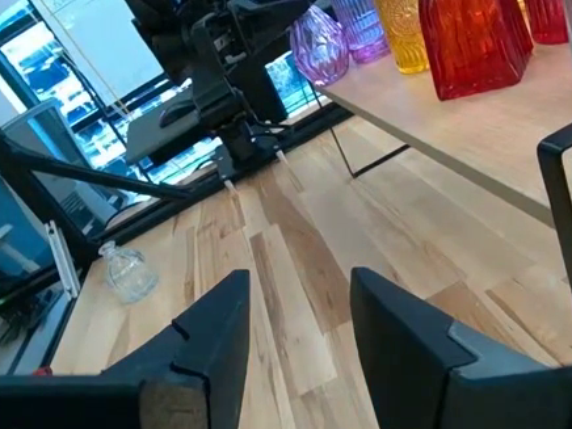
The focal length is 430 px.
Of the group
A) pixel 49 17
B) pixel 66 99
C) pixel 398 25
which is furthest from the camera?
pixel 66 99

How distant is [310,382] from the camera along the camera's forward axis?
34.7 centimetres

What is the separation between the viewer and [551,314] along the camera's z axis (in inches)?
11.94

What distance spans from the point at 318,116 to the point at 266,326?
1.648 feet

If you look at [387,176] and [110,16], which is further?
[110,16]

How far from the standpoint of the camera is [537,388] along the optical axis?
0.04m

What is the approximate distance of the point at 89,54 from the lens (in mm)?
3002

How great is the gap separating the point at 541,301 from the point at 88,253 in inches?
29.11

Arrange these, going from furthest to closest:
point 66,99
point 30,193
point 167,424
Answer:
point 66,99 → point 30,193 → point 167,424

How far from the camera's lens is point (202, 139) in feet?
3.62

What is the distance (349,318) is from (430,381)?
328 millimetres

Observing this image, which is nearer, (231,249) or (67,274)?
(231,249)

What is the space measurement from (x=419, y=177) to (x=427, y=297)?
0.19 m

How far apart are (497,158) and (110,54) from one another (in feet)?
10.95

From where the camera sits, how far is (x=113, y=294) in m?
0.64

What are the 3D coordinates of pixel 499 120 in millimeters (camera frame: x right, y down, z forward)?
(121, -54, 249)

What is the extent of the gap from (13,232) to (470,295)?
1971 mm

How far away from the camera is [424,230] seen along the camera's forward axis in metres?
0.44

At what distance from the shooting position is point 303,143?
0.78 metres

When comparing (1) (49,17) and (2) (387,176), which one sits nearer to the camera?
(2) (387,176)

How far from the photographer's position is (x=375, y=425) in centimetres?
29.4

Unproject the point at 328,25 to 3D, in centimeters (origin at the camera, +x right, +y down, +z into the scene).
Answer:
(4.4, -19.9, 44.9)

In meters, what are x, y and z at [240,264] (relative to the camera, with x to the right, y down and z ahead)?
(-0.058, 0.064, 0.543)
